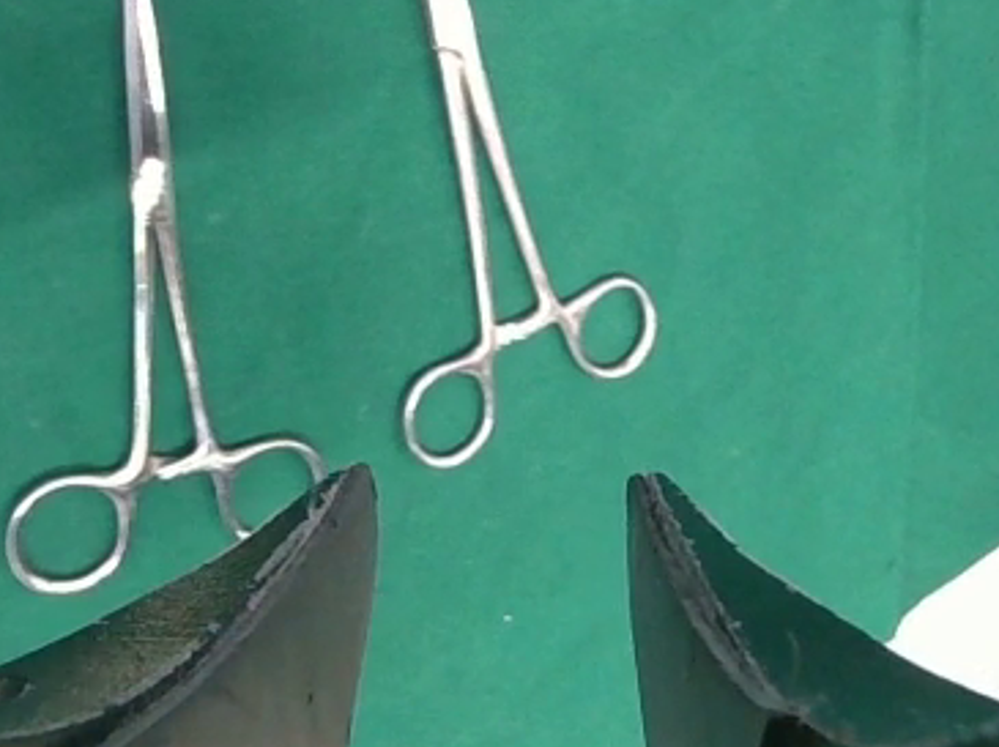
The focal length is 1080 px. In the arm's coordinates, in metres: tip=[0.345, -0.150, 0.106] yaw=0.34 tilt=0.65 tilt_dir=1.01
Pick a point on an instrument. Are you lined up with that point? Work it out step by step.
Instrument: at (472, 110)
Spot straight below the gripper: (295, 268)
Gap right in the image ≈ 0.041 m
Gap up in the image ≈ 0.027 m
Image right, in the arm's axes = (cos(yaw), sin(yaw)) = (cos(0.34), sin(0.34)) = (0.943, 0.333)
Image up, in the arm's axes = (-sin(yaw), cos(yaw)) = (-0.333, 0.943)
Move = gap right · image right + gap up · image up = 0.041 · (0.943, 0.333) + 0.027 · (-0.333, 0.943) = (0.030, 0.039) m
New position = tip + move = (0.345, -0.150) + (0.030, 0.039) = (0.375, -0.111) m
Length of the move = √(0.030² + 0.039²) = 0.049 m
Lined up (within 0.02 m)? 0.049 ≥ 0.02, so no
